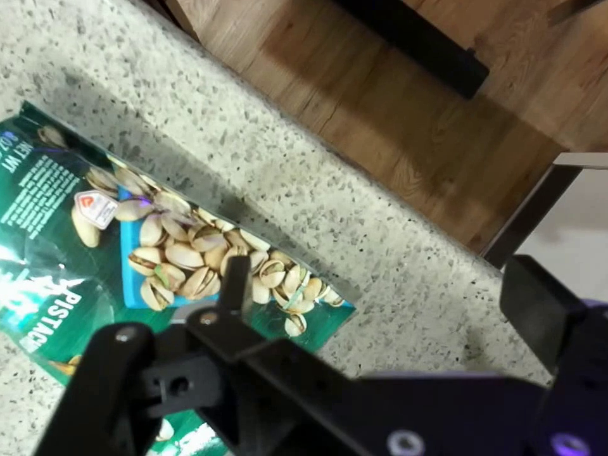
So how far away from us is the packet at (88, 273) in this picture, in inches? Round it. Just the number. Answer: 9
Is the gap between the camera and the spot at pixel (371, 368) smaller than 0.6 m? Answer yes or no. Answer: Yes.
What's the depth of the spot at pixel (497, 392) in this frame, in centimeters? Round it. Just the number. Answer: 9
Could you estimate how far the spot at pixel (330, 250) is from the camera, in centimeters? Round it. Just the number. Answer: 27
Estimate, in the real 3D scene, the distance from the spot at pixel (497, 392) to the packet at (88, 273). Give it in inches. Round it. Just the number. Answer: 8
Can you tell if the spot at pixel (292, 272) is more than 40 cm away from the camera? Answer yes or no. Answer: No.
